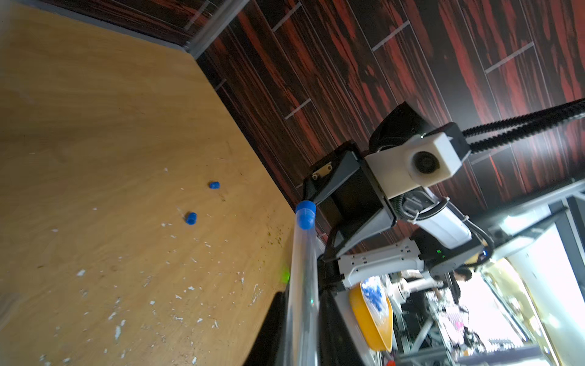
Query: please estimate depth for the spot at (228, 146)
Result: 62.5cm
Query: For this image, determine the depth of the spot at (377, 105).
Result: 65.7cm
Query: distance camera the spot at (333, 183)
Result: 20.1cm
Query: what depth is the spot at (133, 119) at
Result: 39.9cm
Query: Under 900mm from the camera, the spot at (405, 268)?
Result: Yes
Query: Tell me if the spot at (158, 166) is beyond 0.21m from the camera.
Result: Yes
